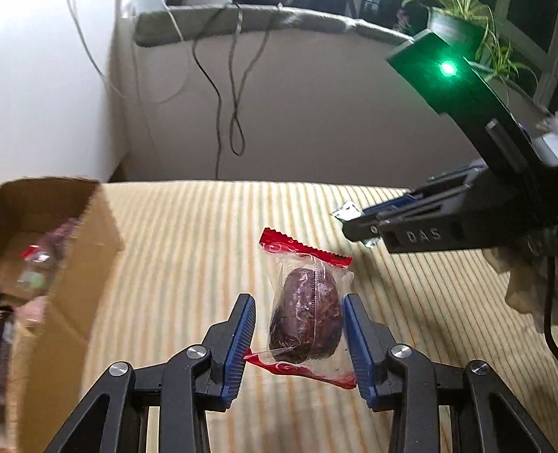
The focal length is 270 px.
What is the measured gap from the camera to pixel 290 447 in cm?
11.3

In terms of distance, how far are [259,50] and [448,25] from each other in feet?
1.560

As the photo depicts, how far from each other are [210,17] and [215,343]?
20.85 inches

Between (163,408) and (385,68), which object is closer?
(163,408)

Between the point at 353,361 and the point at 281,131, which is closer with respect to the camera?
the point at 353,361

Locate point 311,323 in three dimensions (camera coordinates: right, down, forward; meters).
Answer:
(0.013, 0.039, 0.103)

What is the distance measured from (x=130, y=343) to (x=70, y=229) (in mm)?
92

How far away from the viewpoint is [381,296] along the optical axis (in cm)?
19.4

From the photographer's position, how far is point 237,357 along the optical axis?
0.267ft

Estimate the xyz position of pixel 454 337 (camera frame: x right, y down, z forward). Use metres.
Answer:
(0.138, 0.089, 0.168)

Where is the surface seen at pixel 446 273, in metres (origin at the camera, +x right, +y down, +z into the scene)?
(0.156, 0.044, 0.215)

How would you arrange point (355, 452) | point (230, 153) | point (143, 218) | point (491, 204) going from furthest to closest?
point (230, 153) → point (143, 218) → point (355, 452) → point (491, 204)

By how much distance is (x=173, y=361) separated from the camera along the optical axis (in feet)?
0.233

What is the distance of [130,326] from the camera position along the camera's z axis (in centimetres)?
15.5

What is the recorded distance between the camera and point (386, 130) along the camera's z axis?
562 millimetres

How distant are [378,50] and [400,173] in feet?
1.082

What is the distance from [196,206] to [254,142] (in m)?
0.364

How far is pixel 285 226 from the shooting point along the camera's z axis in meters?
0.237

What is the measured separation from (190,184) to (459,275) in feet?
0.935

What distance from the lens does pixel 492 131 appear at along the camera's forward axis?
0.080 meters

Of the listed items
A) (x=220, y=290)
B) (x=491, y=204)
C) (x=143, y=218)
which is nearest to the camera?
(x=491, y=204)

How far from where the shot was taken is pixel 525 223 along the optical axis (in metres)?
0.078

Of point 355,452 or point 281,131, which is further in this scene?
point 281,131
